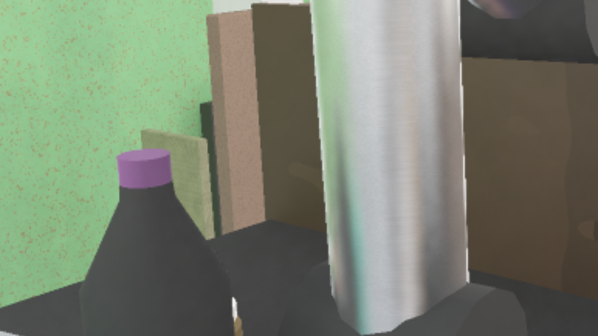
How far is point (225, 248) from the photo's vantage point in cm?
139.2

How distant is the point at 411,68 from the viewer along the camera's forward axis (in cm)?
52.2

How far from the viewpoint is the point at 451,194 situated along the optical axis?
0.554 m

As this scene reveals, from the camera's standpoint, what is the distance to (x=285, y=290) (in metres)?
1.218

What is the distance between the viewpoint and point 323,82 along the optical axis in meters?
0.548
